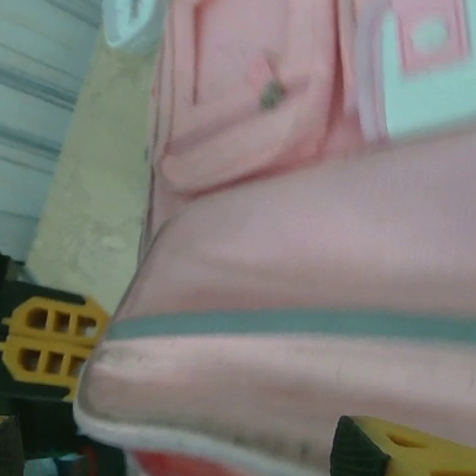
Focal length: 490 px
[request] What is the projected distance from the fingertips to the pink buckle near (429,8) along the approach direction (inches)?
[reply] 5.7 inches
[request] How big a vertical shift, in the gripper frame, aims the gripper at the pink buckle near (429,8) (inches)?
[reply] 3.0 inches up
